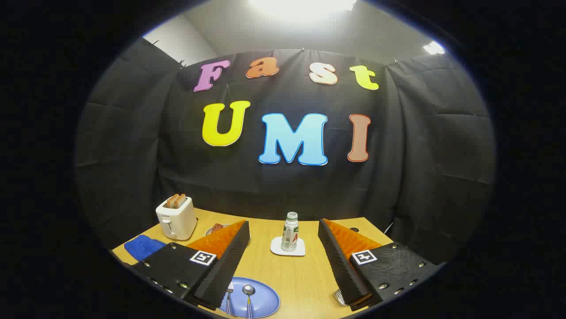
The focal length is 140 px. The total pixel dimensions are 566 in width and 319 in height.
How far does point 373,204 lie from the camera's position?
2.421ft

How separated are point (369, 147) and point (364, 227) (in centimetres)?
51.1

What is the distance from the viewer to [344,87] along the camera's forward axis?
71.8 centimetres

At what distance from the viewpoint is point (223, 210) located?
0.80 m

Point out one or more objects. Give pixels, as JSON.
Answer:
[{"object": "bench", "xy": [305, 279]}, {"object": "plate", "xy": [265, 301]}]

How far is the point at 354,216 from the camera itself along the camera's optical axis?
2.484 ft

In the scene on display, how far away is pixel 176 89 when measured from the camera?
31.66 inches

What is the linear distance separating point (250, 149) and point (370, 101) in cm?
79.6

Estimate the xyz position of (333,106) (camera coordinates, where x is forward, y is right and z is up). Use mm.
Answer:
(728, 267, 381)

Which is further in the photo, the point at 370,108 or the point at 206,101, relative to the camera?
the point at 206,101

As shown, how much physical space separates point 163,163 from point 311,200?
1.11m

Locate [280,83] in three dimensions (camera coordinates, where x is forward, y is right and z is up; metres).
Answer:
(0.751, -0.035, 0.575)

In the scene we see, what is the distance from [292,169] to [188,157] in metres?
0.69

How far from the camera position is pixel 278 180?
76.1 cm

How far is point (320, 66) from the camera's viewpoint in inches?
28.78

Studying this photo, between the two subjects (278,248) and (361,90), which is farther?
(361,90)

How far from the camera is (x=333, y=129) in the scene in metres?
0.73

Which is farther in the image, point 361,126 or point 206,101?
point 206,101
